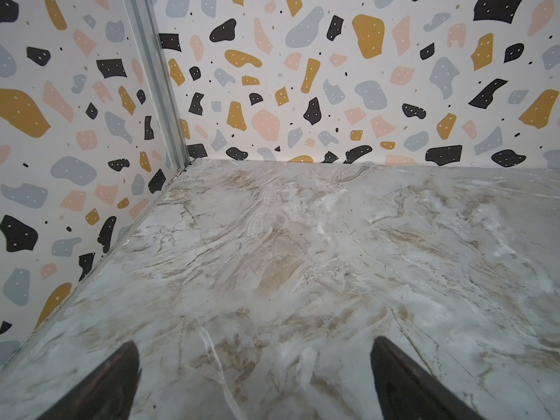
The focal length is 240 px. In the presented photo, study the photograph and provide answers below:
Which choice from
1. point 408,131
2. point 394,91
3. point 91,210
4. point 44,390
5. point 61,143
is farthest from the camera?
point 408,131

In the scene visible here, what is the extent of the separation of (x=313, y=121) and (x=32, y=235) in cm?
45.4

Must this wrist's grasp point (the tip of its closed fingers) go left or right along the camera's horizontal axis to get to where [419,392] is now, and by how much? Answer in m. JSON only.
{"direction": "right", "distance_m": 0.049}

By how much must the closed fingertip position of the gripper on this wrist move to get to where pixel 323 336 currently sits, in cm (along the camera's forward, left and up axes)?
(11.2, -4.7, -5.0)

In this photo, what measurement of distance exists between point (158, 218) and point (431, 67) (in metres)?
0.477

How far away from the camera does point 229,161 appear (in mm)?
473

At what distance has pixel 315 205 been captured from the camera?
1.146 ft

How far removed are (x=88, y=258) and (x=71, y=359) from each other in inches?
6.70

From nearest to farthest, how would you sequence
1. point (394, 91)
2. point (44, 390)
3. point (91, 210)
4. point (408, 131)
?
point (44, 390) < point (91, 210) < point (394, 91) < point (408, 131)

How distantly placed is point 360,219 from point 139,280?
0.924 feet

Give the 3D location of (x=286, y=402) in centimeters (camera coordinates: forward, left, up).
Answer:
(16.9, -0.4, -13.0)

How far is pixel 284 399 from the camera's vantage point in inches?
6.70

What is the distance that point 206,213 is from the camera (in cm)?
33.7

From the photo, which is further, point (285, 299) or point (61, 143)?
point (61, 143)

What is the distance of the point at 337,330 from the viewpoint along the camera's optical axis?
0.689ft

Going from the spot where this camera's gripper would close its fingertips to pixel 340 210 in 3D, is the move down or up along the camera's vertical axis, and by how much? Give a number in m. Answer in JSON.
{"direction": "up", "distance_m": 0.050}

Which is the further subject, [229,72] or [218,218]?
[229,72]

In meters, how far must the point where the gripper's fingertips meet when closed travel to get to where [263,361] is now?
0.114

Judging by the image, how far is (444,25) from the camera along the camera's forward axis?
37.2 centimetres

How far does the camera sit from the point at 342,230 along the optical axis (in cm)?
30.9

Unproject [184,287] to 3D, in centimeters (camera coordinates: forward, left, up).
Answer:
(24.0, 10.3, -7.8)

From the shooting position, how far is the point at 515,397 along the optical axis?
7.04 inches

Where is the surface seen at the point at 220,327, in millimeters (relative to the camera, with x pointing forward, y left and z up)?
(209, 55, -101)

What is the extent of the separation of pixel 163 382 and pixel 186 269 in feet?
0.351

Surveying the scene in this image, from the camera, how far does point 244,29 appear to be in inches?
15.33

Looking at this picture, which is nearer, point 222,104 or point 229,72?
point 229,72

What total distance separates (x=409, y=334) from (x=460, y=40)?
0.403 metres
